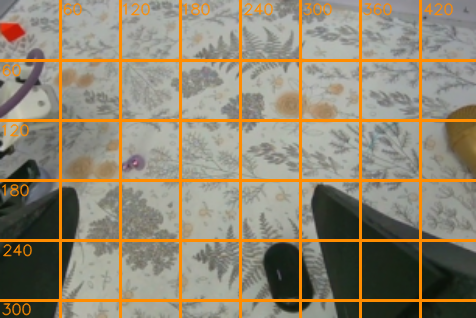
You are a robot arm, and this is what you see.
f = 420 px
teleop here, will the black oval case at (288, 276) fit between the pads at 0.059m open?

Yes.

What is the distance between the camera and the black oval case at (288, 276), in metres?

0.393

